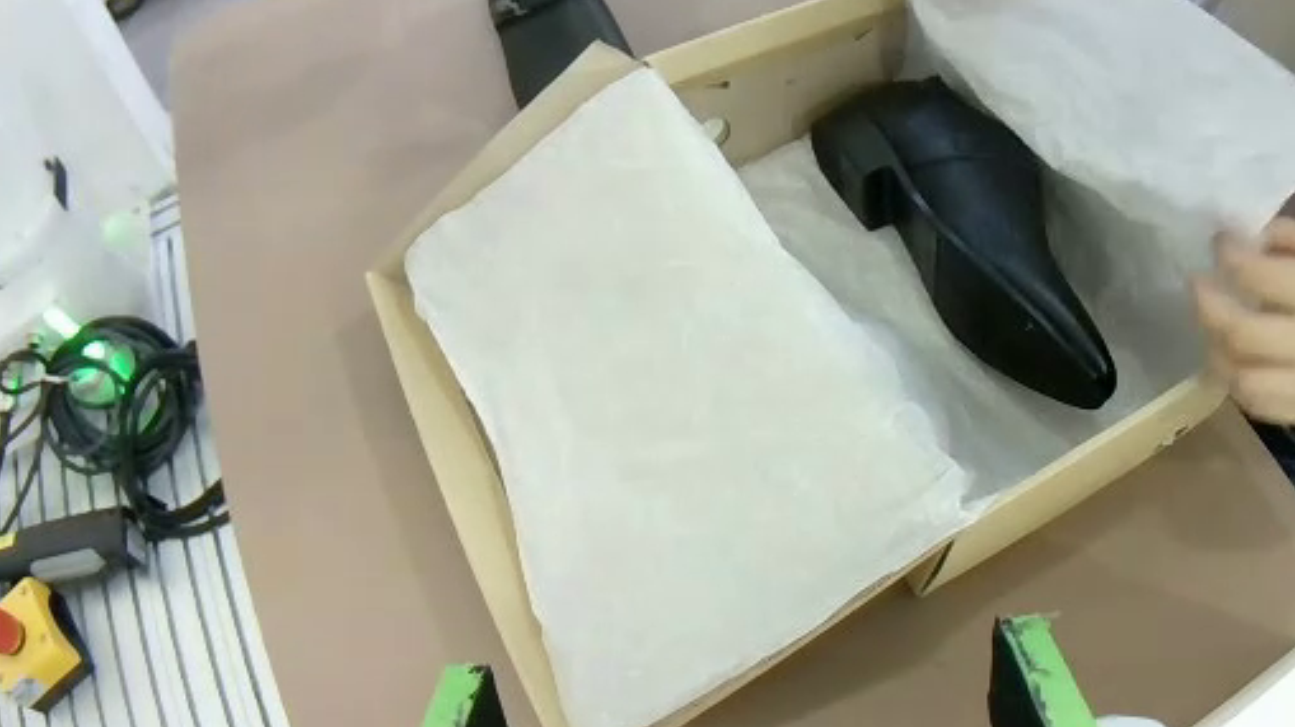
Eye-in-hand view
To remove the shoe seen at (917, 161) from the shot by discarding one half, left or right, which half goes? right
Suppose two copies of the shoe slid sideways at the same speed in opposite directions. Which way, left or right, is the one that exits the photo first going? right
